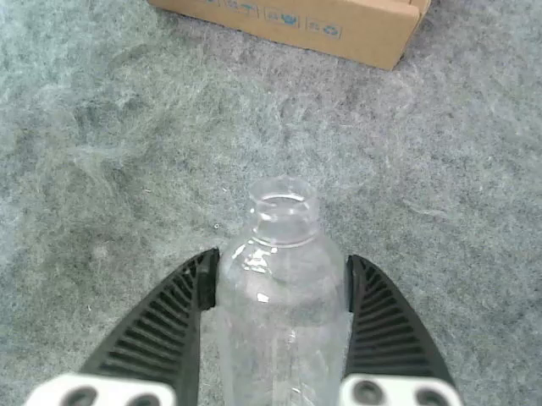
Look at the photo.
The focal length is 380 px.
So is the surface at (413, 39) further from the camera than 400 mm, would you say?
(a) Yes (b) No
b
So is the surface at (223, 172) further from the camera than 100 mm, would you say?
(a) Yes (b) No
a
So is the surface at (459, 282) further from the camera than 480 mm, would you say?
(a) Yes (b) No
b
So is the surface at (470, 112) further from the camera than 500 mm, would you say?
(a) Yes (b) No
b
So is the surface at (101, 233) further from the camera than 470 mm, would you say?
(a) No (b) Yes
a
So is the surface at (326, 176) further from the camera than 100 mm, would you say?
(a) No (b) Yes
b
